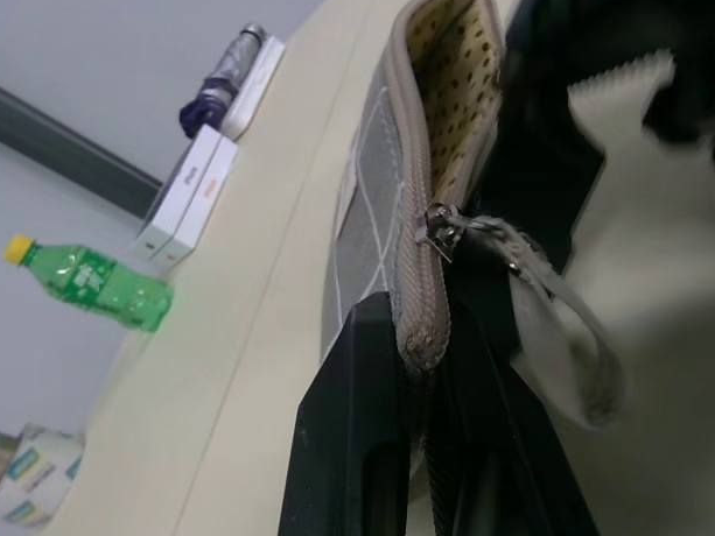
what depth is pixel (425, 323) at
6.7 cm
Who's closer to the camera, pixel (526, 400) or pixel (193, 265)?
pixel (526, 400)
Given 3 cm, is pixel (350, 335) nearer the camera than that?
no
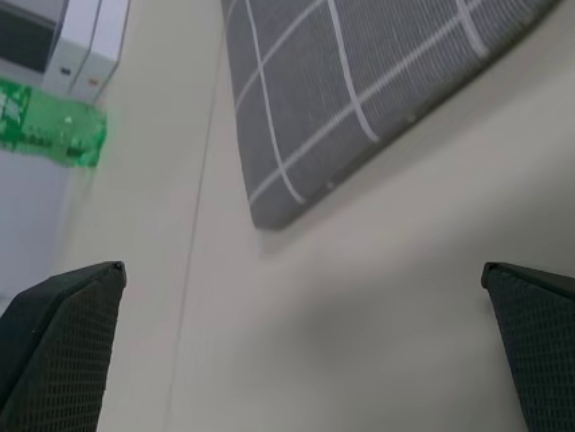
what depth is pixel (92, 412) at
8.1 cm
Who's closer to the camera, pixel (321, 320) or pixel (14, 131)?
pixel (321, 320)
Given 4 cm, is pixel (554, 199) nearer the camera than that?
no
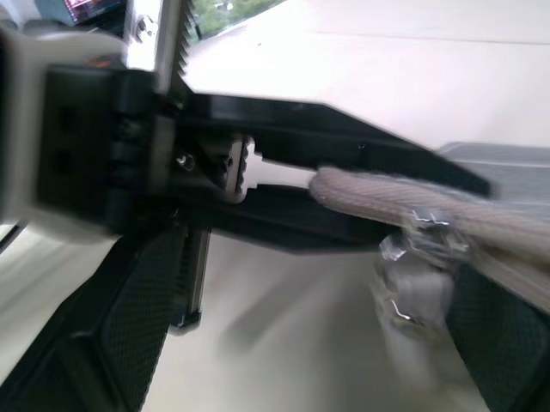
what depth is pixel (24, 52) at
7.5 cm
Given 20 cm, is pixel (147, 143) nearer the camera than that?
yes
